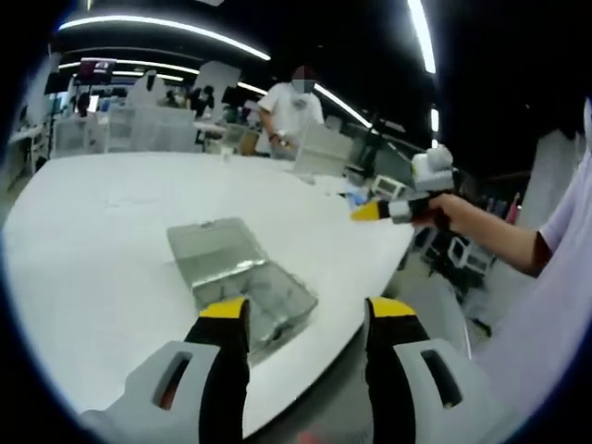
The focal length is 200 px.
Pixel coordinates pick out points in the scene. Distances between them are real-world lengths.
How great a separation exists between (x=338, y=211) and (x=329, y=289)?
0.54 meters

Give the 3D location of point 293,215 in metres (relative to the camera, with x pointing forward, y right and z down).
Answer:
(0.694, -0.034, -0.001)

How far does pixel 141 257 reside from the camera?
0.27 m

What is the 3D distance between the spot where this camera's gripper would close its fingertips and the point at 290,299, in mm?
216

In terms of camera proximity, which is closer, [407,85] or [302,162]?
[302,162]

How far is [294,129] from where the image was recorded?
154.9cm

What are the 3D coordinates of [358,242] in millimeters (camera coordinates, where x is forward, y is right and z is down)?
(658, 190, 95)

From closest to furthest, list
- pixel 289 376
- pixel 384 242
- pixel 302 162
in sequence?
pixel 289 376, pixel 384 242, pixel 302 162

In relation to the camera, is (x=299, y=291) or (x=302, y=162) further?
(x=302, y=162)

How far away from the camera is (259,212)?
24.46 inches

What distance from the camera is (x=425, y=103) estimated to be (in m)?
3.05

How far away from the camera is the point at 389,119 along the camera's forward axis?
4.57 metres

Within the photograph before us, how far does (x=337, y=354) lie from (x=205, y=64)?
608.8 centimetres

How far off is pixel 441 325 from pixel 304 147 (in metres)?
1.22

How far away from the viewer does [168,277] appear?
0.27 metres

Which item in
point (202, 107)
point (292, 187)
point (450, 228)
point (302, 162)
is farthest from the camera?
point (202, 107)

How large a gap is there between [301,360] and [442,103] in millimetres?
4446

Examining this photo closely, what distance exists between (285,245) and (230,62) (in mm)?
5947

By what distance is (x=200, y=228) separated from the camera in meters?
0.32

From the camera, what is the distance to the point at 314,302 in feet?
0.95

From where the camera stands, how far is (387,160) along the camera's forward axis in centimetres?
473.6

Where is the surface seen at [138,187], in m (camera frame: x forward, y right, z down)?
(0.472, -0.541, -0.091)

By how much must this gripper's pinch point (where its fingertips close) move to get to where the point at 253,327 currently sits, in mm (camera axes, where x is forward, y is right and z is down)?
(129, -71, 118)

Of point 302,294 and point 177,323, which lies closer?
point 177,323

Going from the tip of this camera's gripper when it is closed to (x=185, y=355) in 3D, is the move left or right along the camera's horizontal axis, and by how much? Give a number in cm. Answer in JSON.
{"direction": "left", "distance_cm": 4.2}

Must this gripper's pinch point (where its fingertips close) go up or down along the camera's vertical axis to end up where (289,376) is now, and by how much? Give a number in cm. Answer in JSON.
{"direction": "down", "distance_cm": 16.7}

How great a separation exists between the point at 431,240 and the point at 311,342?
310.3 cm
